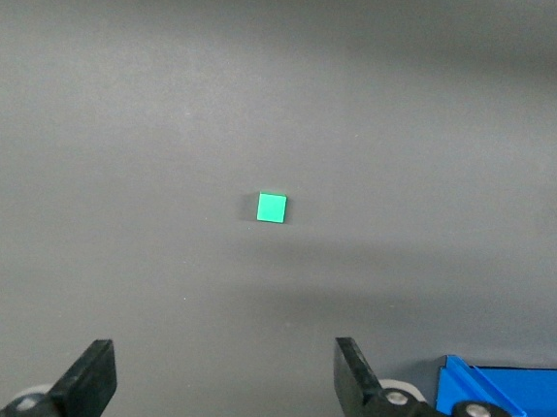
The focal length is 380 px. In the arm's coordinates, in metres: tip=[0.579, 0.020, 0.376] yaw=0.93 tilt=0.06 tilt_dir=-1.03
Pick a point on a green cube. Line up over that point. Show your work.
Green cube: pixel (271, 209)
Spot straight below the gripper: (248, 226)
Gap right in the picture ≈ 0.031 m
Gap up in the picture ≈ 0.025 m
Picture right, in the arm's axes = (cos(yaw), sin(yaw)) = (cos(0.93), sin(0.93)) = (0.598, 0.802)
Picture up, in the arm's axes = (-sin(yaw), cos(yaw)) = (-0.802, 0.598)
Move = gap right × picture right + gap up × picture up = 0.031 × (0.598, 0.802) + 0.025 × (-0.802, 0.598) = (-0.002, 0.040) m
New position = tip + move = (0.579, 0.020) + (-0.002, 0.040) = (0.577, 0.060) m
Distance to move = √((-0.002)² + 0.040²) = 0.040 m
Already lined up (within 0.02 m)? 0.040 ≥ 0.02, so no
